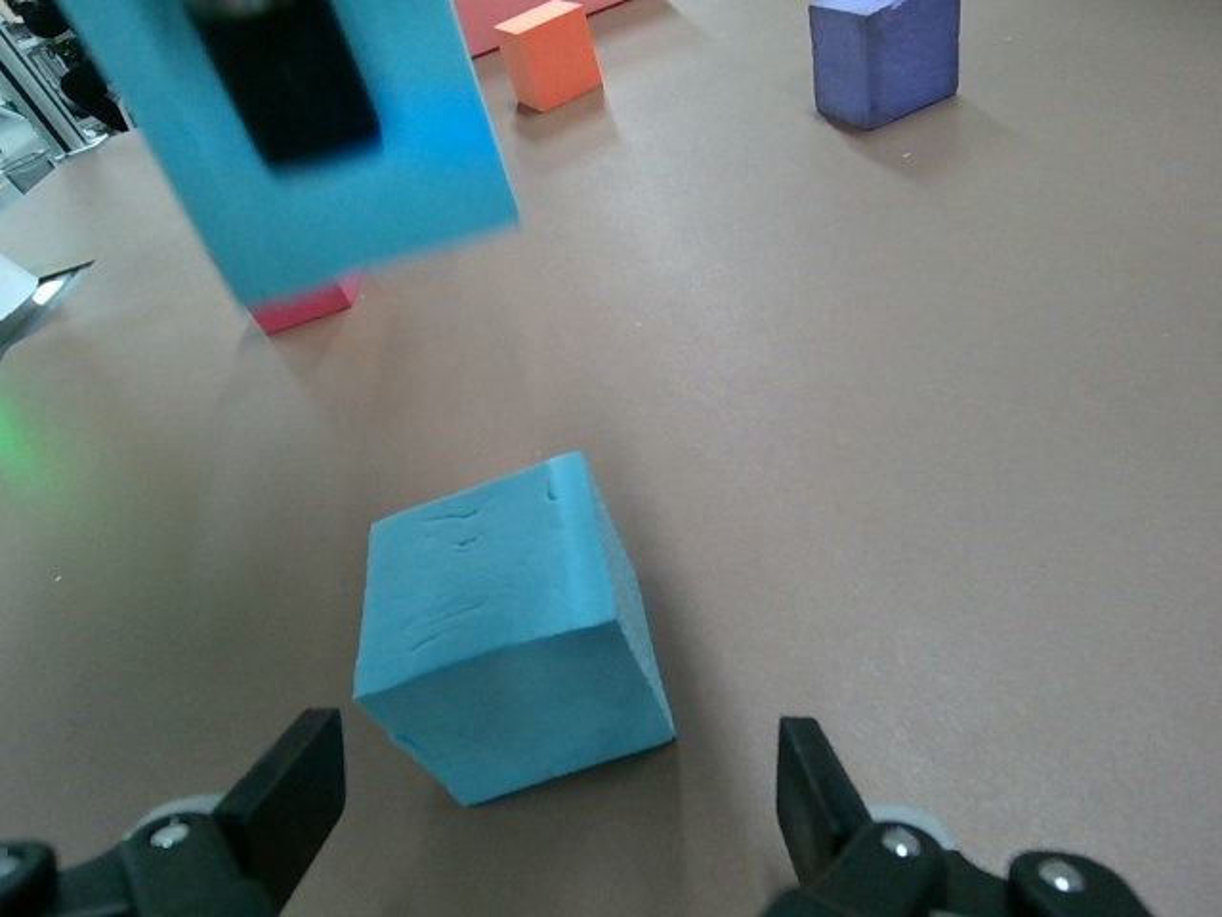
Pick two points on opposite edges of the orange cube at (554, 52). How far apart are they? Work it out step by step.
Real size: about 7.4 cm
Opposite edges: (508, 70), (590, 40)
Size in the image = sqrt((590 - 508)^2 + (70 - 40)^2) = 87 px
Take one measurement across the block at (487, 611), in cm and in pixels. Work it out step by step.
Real size: about 8.0 cm
Opposite edges: (450, 497), (541, 779)
Size in the image = sqrt((541 - 450)^2 + (779 - 497)^2) = 296 px
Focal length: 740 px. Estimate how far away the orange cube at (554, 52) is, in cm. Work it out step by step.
Depth = focal length * real size / size in the image = 740 * 7.4 / 87 = 62.9 cm
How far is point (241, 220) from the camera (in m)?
0.119
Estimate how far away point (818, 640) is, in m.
0.209
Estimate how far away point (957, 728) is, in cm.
18.1
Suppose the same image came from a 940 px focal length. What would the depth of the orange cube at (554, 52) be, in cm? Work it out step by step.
Depth = focal length * real size / size in the image = 940 * 7.4 / 87 = 80.0 cm
